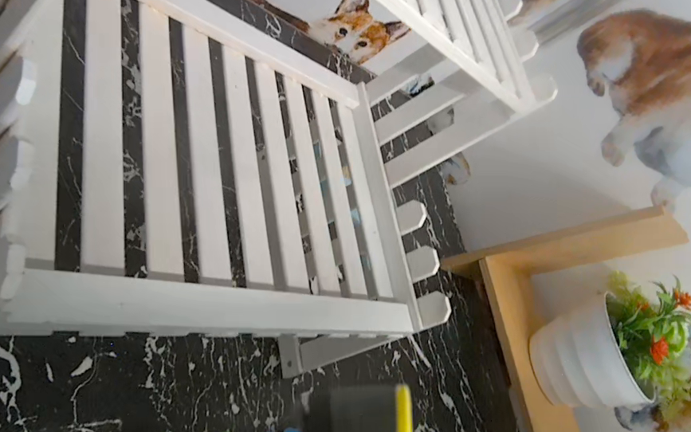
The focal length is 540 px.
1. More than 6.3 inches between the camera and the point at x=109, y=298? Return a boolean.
True
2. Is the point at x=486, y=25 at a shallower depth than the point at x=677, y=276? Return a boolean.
True
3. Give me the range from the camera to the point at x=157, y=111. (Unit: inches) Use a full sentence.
The point at x=157, y=111 has a depth from the camera of 11.6 inches.
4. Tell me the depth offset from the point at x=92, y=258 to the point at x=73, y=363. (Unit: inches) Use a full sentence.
In this image, the point at x=73, y=363 is behind the point at x=92, y=258 by roughly 4.6 inches.
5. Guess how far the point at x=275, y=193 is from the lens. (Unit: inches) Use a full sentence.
Looking through the camera, the point at x=275, y=193 is about 13.6 inches away.
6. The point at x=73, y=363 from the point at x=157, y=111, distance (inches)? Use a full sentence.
From the point at x=73, y=363 to the point at x=157, y=111 it is 6.5 inches.
